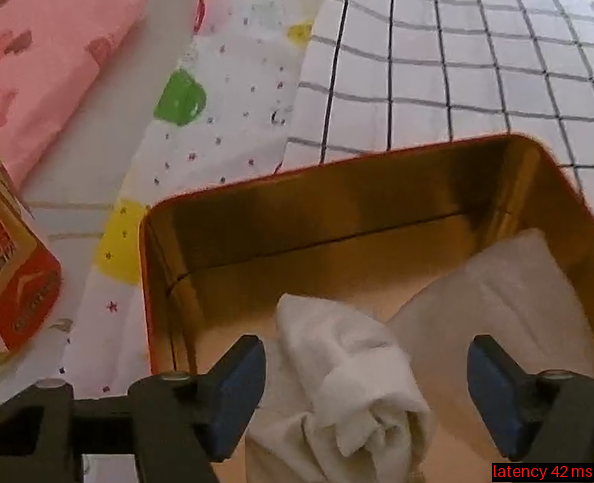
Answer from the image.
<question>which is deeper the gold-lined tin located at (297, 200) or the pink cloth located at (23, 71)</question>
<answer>pink cloth</answer>
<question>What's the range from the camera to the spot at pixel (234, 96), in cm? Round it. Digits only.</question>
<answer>38</answer>
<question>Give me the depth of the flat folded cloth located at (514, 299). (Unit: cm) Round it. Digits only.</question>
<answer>22</answer>
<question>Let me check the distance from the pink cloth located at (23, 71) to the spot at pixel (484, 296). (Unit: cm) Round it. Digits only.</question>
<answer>35</answer>
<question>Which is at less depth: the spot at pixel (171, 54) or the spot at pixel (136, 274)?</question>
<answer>spot at pixel (136, 274)</answer>
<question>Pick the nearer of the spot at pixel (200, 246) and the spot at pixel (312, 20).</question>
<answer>spot at pixel (200, 246)</answer>
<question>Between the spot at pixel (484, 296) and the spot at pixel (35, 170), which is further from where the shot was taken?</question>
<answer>spot at pixel (35, 170)</answer>
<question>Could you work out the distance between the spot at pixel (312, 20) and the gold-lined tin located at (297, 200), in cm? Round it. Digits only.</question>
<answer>23</answer>
